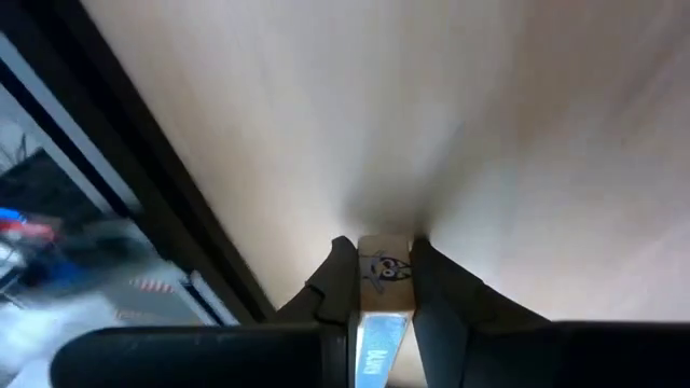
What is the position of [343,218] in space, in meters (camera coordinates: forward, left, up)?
(0.110, 0.001, -0.007)

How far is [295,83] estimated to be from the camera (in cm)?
8.2

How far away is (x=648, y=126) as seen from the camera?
6.9 centimetres

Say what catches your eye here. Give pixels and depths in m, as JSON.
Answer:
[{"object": "small tan wooden block", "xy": [384, 268], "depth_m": 0.096}, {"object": "black frame rail", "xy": [162, 205], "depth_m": 0.104}]

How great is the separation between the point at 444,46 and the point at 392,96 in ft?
0.05

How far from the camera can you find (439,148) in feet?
0.28

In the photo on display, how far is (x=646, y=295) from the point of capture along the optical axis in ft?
0.33

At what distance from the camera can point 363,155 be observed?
92 mm

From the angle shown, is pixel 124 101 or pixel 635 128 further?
pixel 124 101

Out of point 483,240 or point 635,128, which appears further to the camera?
point 483,240

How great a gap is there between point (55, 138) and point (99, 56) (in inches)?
0.93

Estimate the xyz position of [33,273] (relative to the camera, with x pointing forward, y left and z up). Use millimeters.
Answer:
(110, 100, -24)

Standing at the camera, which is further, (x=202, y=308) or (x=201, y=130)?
(x=202, y=308)

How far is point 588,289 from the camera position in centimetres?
10.4

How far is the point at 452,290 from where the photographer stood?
2.81 inches

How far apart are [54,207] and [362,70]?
99 mm

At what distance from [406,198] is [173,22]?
0.237 feet

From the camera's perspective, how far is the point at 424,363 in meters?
0.08
